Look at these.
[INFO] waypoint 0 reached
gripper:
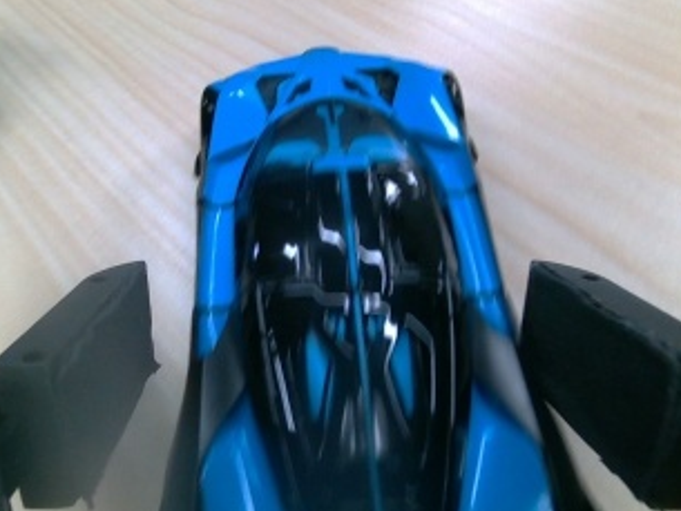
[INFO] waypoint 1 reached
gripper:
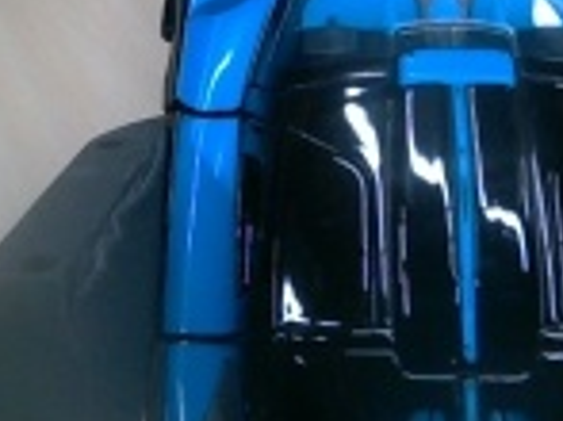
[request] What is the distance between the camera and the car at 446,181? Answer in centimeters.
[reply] Approximately 6.9 centimetres
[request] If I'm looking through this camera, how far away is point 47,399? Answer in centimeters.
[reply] Approximately 6.7 centimetres
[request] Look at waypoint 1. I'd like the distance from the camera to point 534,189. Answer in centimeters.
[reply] Approximately 6.9 centimetres
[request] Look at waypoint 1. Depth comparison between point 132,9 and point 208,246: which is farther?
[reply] Point 132,9
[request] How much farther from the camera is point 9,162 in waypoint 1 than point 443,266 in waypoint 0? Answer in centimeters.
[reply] 7.2 centimetres
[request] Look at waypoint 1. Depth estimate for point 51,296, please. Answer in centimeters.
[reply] Approximately 6.5 centimetres
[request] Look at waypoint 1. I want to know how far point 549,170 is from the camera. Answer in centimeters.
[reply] Approximately 7.0 centimetres
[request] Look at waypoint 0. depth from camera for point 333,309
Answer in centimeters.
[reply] Approximately 7.4 centimetres
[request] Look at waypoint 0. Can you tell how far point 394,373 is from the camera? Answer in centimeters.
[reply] Approximately 7.1 centimetres
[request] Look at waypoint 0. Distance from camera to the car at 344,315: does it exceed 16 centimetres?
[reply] Nope
